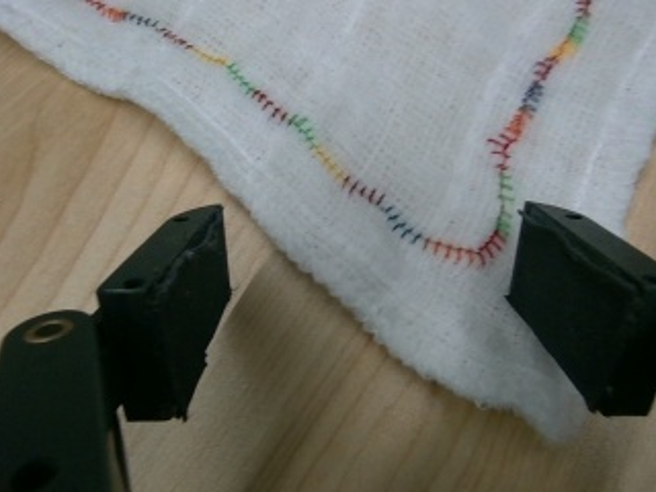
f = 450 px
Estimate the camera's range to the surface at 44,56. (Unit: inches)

5 in

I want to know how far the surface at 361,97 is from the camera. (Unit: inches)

5 in

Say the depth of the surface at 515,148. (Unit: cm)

12 cm

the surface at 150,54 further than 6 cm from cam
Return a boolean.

true

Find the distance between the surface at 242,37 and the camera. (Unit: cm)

14 cm

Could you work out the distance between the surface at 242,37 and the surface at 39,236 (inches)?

3 in

